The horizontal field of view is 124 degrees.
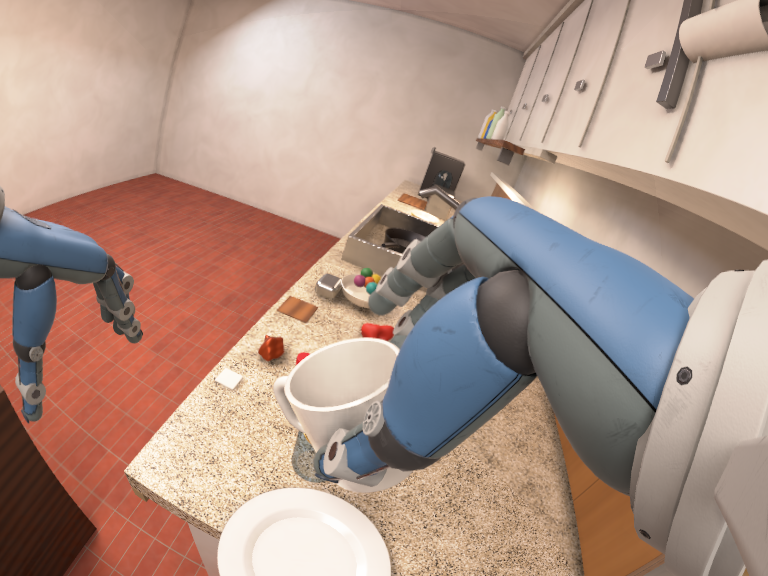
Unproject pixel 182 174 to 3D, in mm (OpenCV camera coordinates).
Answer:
(-2725, -1535, 4089)

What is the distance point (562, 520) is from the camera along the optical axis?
0.627 m

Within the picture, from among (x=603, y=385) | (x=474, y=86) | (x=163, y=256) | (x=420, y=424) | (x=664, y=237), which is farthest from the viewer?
(x=474, y=86)

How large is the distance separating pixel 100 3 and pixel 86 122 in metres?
1.336

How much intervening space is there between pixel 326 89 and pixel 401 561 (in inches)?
154.93

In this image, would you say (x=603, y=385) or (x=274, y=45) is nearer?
(x=603, y=385)

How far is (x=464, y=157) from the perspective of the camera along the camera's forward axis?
11.208ft

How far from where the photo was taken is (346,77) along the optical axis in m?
3.273

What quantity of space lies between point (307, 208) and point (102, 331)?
2.722 m

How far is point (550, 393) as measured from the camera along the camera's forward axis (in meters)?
0.089

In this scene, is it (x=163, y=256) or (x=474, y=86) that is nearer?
(x=163, y=256)

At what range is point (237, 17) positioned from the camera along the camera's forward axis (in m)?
3.101

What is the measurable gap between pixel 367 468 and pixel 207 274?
2.791 meters

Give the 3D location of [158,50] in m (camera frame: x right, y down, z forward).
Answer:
(-2.798, -2.947, 3.064)

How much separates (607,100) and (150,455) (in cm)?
146.1

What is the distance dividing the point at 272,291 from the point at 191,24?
12.466 feet

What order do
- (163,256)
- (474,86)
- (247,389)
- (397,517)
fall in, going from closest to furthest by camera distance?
(397,517)
(247,389)
(163,256)
(474,86)

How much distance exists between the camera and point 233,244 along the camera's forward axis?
312.8cm

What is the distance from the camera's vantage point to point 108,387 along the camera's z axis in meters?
1.401

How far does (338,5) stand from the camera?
115.15 inches

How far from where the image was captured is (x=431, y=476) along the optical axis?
67.4 cm

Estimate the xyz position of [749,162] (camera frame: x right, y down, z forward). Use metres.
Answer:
(0.515, -0.177, 0.283)
